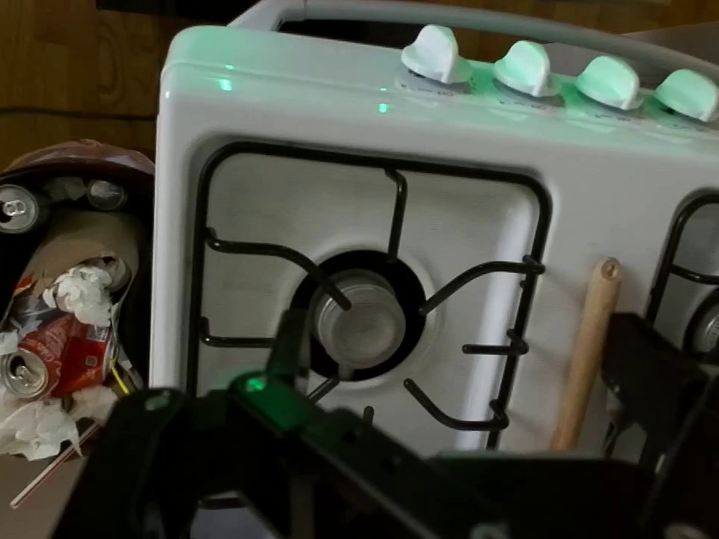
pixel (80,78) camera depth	112 cm
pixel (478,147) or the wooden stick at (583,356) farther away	the wooden stick at (583,356)
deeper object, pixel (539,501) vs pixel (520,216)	pixel (520,216)
